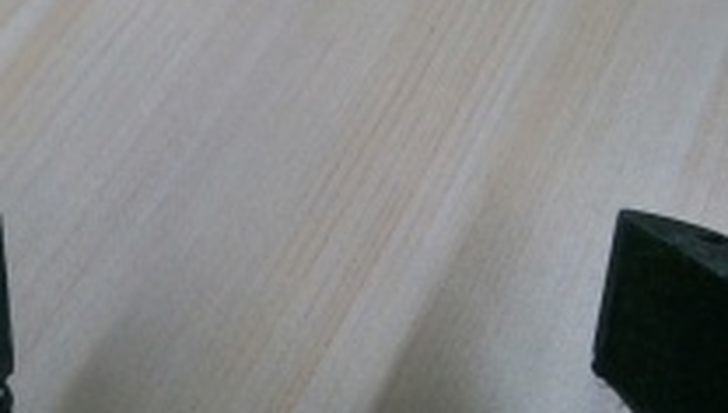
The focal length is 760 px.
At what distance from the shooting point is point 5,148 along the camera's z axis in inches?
5.01

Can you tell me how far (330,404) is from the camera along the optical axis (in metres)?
0.120

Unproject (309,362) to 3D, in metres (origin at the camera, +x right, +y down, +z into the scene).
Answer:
(-0.009, 0.025, 0.122)

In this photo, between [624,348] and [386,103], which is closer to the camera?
[624,348]

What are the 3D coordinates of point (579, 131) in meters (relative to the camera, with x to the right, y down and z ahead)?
(0.039, -0.014, 0.150)

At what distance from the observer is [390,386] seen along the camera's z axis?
123 mm

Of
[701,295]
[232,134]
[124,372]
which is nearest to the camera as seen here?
[701,295]

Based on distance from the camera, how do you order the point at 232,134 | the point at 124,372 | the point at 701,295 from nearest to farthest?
the point at 701,295 < the point at 124,372 < the point at 232,134

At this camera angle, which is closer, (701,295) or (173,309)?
(701,295)

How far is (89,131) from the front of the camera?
13.2 centimetres

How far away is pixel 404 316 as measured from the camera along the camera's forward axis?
0.421 ft

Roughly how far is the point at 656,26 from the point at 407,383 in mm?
91

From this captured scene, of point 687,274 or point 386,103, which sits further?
point 386,103

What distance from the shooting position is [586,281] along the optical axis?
0.137m

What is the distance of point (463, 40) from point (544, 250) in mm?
45

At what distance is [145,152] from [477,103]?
6.3 cm

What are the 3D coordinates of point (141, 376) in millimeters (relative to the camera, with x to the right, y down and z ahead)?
(-35, 27, 116)

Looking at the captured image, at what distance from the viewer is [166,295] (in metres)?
0.122

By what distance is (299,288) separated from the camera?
0.127 m

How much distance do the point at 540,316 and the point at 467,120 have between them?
0.038 m

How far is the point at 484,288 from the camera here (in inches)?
5.25

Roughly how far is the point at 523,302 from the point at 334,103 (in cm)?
4.9
